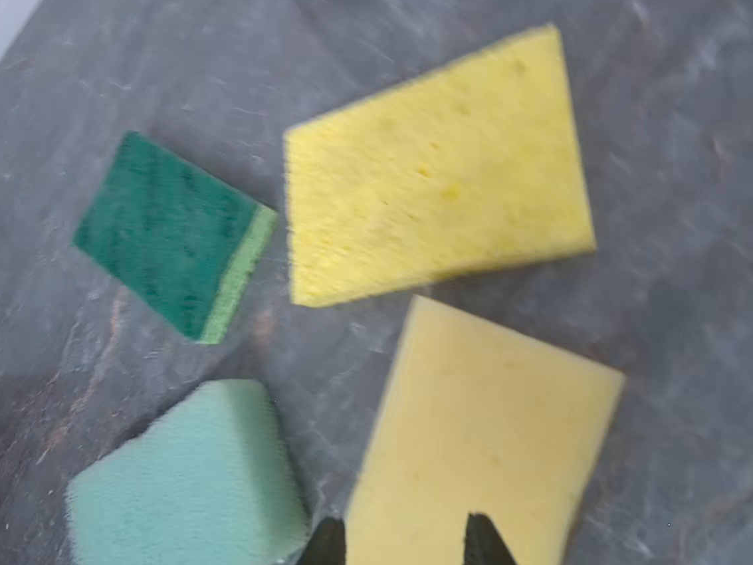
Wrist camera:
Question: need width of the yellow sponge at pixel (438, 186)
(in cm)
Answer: 7.8 cm

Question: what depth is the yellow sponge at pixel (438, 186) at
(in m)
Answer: 0.171 m

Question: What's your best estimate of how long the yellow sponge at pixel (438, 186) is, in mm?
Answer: 120 mm

